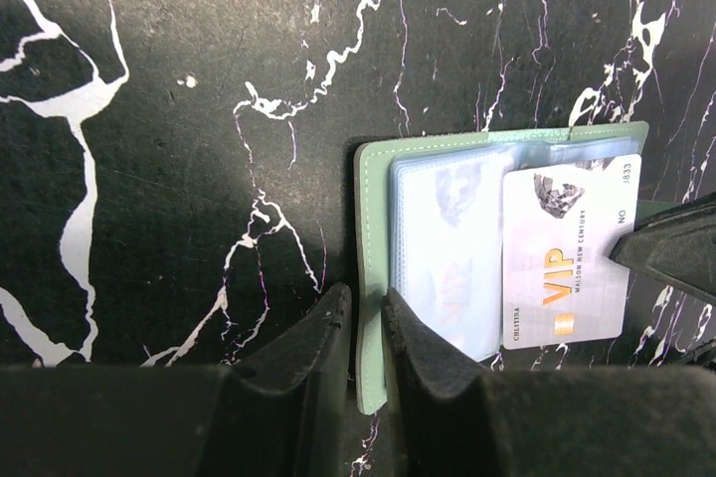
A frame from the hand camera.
how far to the pale VIP credit card at (569, 203) from the fingertips It measures 9.4 cm.
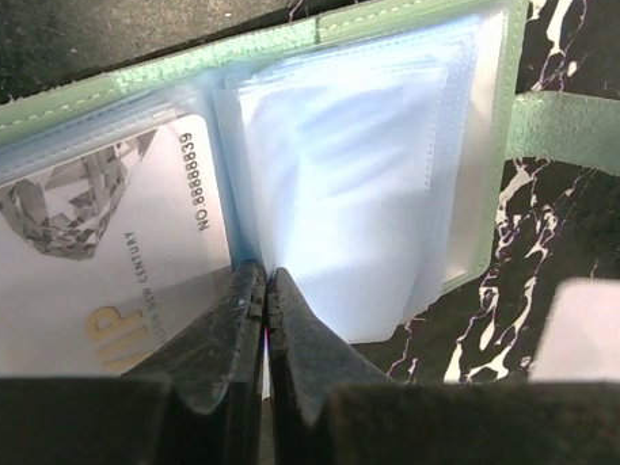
how far to the pale credit card at (82, 252) from the fingertips It measures 5.0 cm.
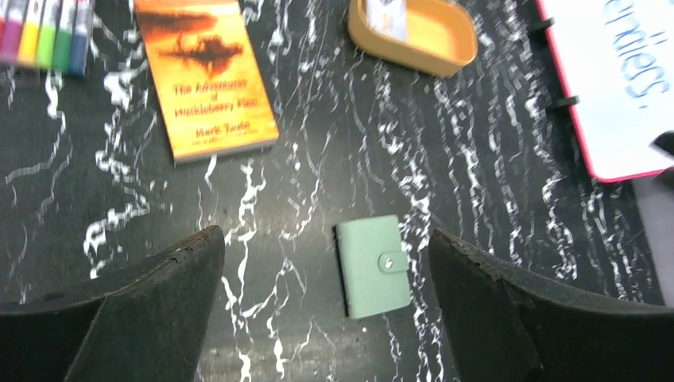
how far to the card holder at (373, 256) from the fingertips It measures 24.6 cm.
